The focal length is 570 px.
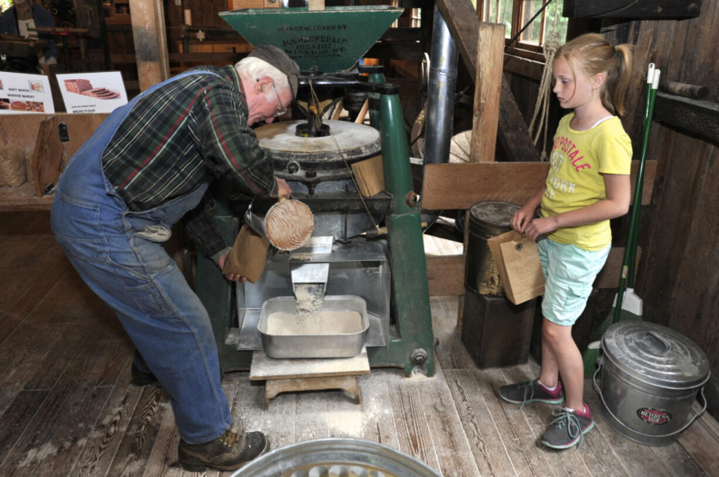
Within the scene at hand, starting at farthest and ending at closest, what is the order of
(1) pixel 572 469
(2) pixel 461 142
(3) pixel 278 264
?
(2) pixel 461 142, (3) pixel 278 264, (1) pixel 572 469

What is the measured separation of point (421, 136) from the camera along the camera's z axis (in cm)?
461

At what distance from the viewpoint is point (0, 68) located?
5562 mm

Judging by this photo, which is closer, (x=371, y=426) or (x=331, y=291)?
(x=371, y=426)

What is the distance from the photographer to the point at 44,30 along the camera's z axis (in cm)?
632

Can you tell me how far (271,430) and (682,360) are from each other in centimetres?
159

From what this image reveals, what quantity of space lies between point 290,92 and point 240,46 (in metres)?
7.52

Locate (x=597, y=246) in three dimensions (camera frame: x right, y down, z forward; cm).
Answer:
(84, 3, 199)

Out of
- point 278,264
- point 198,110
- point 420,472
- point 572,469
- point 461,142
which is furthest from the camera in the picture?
point 461,142

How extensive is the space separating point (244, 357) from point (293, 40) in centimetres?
139

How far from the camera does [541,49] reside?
416 centimetres

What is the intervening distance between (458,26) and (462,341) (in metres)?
1.55

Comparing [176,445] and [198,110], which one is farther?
[176,445]

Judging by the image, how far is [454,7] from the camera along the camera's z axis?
106 inches

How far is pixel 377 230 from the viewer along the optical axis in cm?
241

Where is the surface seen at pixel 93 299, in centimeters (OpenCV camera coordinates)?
(-155, 35, 329)

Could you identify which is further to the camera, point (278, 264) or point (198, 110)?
point (278, 264)

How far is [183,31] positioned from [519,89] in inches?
224

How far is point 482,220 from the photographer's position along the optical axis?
8.20 ft

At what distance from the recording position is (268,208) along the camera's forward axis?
224 centimetres

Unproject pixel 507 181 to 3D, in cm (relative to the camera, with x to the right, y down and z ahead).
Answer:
(71, -27, 270)

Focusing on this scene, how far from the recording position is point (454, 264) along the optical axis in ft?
10.1

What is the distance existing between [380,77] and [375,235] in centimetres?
82
